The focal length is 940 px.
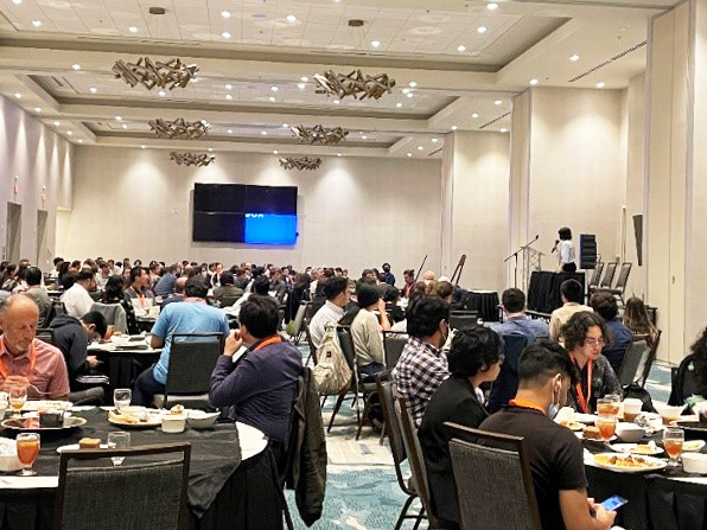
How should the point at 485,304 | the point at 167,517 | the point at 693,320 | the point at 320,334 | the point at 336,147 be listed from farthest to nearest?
1. the point at 336,147
2. the point at 485,304
3. the point at 693,320
4. the point at 320,334
5. the point at 167,517

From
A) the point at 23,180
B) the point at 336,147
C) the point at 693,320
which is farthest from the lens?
the point at 336,147

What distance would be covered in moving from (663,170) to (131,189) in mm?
20745

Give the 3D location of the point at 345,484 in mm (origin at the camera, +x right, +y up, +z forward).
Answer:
(-52, -1537, 6520)

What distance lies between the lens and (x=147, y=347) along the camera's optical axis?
25.8 feet

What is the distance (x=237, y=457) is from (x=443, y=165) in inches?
997

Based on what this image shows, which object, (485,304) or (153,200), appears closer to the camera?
(485,304)

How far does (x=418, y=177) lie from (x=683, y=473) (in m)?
28.6

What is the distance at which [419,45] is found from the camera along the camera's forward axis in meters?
17.4

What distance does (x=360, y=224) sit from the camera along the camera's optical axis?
1243 inches

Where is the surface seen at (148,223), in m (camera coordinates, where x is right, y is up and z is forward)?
(-6.67, 1.35, 30.74)

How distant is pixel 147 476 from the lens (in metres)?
2.86

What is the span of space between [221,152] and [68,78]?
10.6m

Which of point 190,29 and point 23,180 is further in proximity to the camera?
point 23,180

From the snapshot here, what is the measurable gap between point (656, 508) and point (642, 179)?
43.4ft

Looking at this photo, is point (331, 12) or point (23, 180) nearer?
point (331, 12)

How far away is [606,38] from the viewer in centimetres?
1542

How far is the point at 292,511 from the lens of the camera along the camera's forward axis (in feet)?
19.1

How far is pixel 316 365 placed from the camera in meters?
7.73

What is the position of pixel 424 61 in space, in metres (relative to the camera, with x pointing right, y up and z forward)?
(1.41, 4.06, 18.71)

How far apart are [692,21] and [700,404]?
31.8ft

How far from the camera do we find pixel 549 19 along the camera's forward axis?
15.2 m

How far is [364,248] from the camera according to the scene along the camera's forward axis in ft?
104
